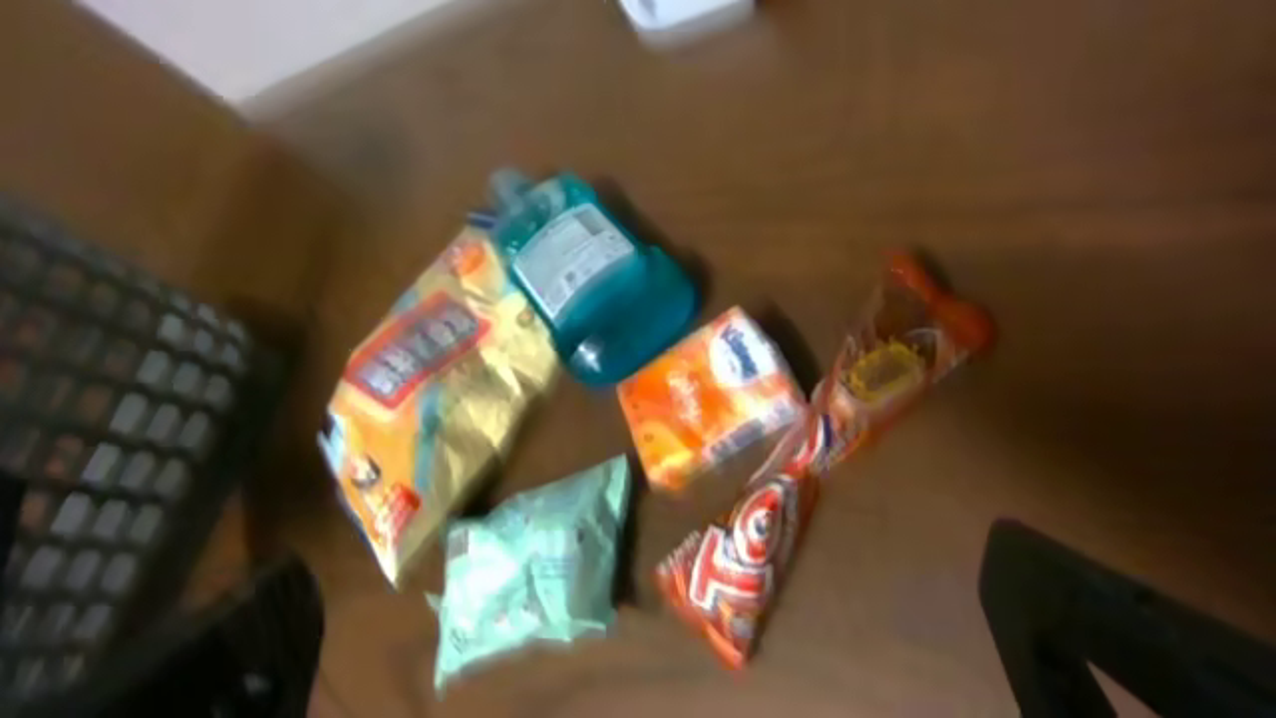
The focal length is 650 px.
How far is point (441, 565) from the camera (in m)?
0.360
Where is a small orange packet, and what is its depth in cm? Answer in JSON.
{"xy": [710, 397], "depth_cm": 27.8}
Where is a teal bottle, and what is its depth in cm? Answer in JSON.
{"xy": [609, 290], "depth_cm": 32.3}
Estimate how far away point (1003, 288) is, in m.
0.256
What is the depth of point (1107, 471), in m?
0.216
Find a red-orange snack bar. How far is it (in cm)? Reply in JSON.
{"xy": [924, 330], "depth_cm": 24.5}
